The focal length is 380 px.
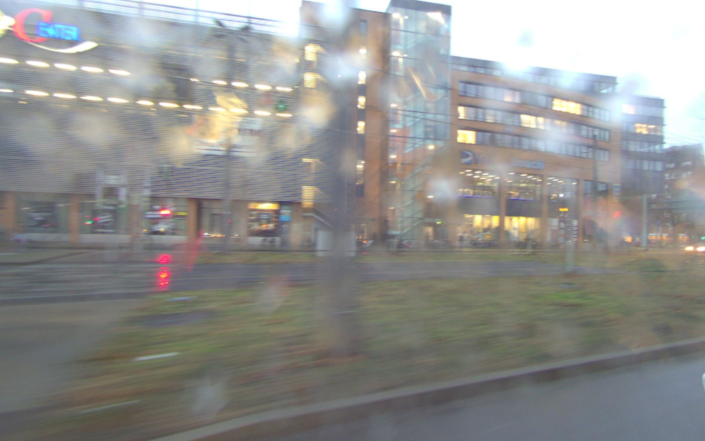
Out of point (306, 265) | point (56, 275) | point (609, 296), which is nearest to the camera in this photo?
point (609, 296)

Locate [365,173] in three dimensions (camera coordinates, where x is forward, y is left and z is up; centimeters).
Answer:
(4881, -167, 583)

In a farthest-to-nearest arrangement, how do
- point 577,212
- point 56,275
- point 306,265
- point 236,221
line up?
1. point 577,212
2. point 236,221
3. point 306,265
4. point 56,275

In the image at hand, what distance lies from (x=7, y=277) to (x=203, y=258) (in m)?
7.06

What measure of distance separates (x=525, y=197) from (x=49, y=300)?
27.9 metres

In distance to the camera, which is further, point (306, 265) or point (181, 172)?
point (181, 172)

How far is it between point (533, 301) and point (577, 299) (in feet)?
2.86

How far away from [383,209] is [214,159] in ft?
69.7

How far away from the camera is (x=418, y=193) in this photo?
4650cm

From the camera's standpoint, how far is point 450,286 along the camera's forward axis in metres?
9.68

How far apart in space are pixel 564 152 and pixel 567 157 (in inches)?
38.9

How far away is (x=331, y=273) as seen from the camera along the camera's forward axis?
165 inches

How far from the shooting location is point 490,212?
2087 inches

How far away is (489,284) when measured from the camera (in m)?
9.43

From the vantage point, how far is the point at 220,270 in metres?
12.2

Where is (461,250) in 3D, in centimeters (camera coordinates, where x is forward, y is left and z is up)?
(2631, -766, -204)

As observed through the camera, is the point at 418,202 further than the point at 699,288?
Yes

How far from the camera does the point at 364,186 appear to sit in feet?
160

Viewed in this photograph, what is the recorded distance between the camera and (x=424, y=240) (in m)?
44.9

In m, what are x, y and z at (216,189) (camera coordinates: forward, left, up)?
(39.68, 14.28, 3.06)

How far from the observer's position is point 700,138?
8.71 metres

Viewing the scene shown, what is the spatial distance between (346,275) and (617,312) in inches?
203
